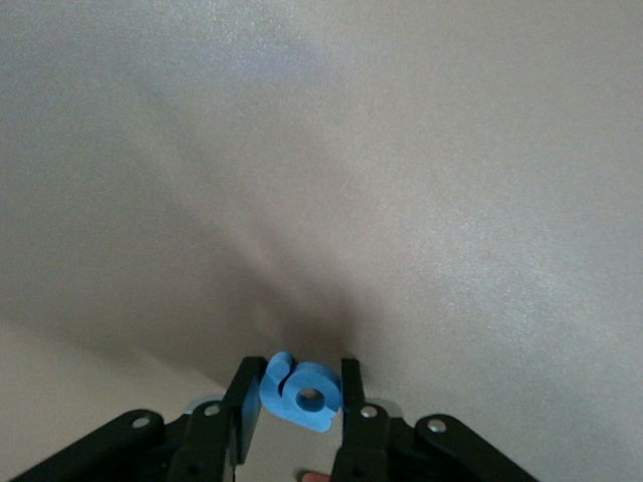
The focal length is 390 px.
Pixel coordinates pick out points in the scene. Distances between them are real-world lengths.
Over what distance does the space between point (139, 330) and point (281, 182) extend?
0.081m

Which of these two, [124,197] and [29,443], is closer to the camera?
[124,197]

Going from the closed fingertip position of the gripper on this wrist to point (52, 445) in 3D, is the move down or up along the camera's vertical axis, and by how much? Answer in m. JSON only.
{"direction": "down", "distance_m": 0.022}

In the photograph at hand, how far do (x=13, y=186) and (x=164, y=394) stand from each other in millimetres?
97

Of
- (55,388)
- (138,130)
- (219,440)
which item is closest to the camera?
(219,440)

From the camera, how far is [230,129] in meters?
0.137

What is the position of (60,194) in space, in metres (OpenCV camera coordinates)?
(-0.097, -0.019, 0.142)

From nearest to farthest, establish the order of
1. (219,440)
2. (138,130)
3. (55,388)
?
(219,440) < (138,130) < (55,388)

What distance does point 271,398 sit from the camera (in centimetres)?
15.0

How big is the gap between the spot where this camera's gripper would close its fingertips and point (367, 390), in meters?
0.029

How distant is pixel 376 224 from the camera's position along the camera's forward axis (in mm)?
143

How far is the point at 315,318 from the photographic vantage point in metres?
0.150

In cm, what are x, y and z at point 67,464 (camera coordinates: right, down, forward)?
(-6.1, 5.2, 9.1)

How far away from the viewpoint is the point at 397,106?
0.135 m

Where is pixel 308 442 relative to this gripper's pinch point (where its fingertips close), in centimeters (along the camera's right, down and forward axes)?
(0.4, 2.0, -0.3)

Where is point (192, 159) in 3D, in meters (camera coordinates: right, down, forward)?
(-0.047, -0.031, 0.139)

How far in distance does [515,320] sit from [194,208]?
0.129m

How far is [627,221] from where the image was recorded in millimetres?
142

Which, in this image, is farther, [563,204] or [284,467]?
[284,467]

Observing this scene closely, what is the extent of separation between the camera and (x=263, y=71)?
0.133m

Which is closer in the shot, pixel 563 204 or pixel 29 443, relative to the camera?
pixel 563 204

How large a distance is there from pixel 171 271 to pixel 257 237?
0.036 meters

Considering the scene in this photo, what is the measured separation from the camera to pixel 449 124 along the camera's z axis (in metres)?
0.136

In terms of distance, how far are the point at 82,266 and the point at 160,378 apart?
53mm

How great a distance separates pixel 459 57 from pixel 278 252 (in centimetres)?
9.3

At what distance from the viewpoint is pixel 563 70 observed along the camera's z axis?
0.132m

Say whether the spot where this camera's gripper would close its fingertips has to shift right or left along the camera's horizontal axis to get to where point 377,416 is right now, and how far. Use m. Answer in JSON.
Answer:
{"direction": "right", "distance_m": 0.026}
